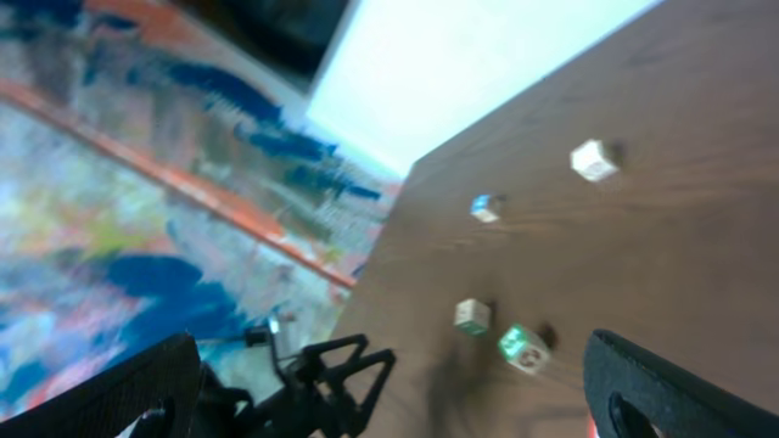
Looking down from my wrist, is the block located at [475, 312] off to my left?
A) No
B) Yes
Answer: A
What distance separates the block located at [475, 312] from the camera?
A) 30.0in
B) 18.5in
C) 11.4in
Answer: B
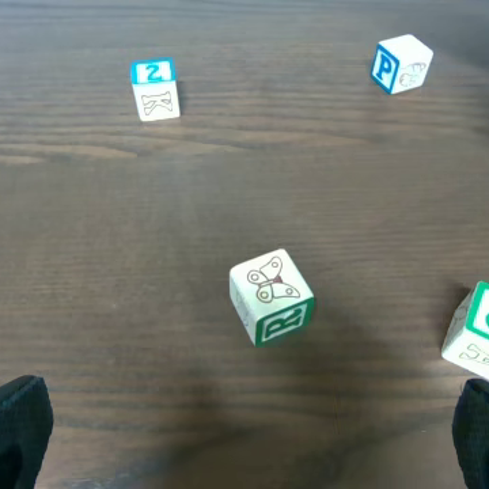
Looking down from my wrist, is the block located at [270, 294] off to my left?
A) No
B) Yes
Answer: A
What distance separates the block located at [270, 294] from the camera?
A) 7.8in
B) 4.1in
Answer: A
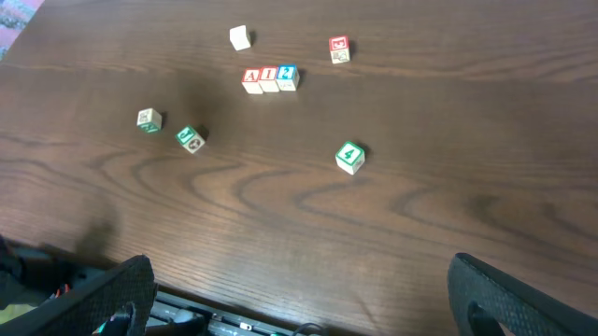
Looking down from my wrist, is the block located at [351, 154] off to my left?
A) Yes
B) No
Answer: B
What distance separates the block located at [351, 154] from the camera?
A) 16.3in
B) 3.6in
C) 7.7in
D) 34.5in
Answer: A
